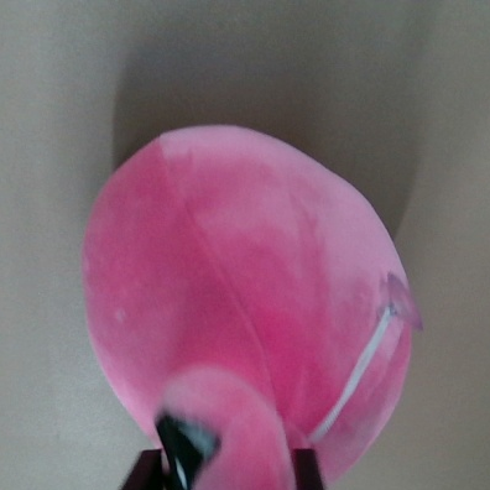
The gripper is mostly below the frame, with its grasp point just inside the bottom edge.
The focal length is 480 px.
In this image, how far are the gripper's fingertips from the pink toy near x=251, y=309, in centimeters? 5.7 cm.
